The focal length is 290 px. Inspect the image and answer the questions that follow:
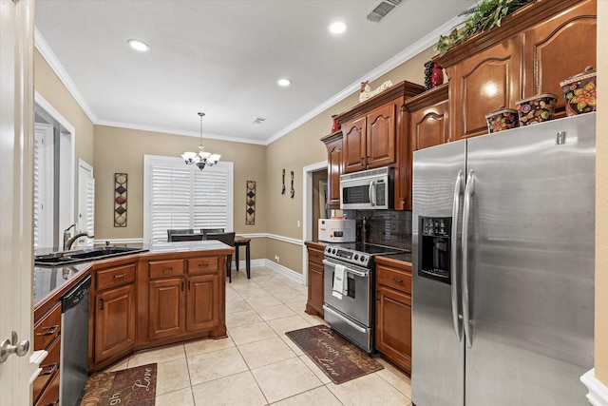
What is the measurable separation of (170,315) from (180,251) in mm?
611

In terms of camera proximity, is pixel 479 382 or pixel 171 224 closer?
pixel 479 382

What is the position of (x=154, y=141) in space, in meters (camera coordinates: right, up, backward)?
(-2.97, 1.22, -5.85)

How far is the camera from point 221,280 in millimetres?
3059

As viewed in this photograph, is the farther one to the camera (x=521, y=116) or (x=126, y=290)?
(x=126, y=290)

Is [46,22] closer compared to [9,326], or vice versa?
[9,326]

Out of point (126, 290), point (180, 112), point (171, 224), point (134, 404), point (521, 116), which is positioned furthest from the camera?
point (171, 224)

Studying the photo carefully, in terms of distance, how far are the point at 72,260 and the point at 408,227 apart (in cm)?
309

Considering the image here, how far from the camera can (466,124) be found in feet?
6.38

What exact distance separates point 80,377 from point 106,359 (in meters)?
0.43

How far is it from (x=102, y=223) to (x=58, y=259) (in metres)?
3.39

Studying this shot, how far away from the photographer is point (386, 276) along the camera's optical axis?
2.54 metres

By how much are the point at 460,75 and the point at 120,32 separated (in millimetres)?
2965

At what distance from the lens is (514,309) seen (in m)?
1.42

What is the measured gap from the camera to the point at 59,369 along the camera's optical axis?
5.35ft

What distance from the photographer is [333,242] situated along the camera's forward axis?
3641 millimetres

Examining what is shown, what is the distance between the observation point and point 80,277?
196cm

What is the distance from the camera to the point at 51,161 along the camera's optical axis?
3762 mm

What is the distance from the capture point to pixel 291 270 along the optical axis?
223 inches

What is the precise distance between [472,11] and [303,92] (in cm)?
254

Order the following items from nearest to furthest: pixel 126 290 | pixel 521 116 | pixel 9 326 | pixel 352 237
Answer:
pixel 9 326
pixel 521 116
pixel 126 290
pixel 352 237

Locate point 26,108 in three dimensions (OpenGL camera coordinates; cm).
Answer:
(-83, 28, -88)

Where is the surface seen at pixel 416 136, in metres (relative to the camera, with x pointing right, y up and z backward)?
(1.02, 0.60, -2.67)
